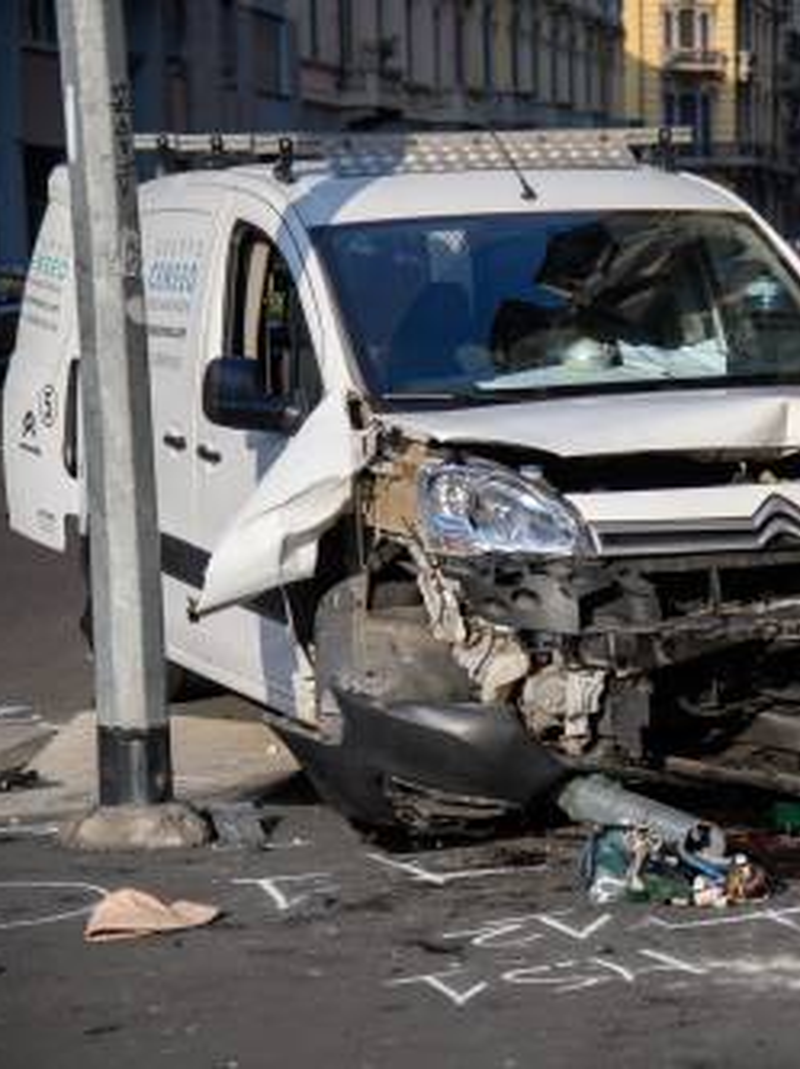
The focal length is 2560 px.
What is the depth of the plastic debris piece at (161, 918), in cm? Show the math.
Edges: (85, 926), (223, 912)
True size ≈ 36.2 cm
Size in the image = √((223 − 85)² + (926 − 912)²) = 139 px
Depth = focal length × true size / size in the image = 2560 × 36.2 / 139 = 666.7 cm
